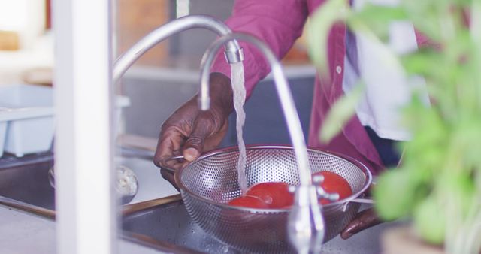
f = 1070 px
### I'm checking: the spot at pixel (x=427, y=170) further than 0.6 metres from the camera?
yes

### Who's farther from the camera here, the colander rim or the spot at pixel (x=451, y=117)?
colander rim

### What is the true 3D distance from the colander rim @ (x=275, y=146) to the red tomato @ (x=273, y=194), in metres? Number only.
0.15

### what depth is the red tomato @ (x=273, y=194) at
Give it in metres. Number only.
1.34

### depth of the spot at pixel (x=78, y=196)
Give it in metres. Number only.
1.07

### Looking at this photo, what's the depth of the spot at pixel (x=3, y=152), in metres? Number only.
1.83

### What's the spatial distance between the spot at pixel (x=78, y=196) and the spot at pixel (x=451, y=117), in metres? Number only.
0.39

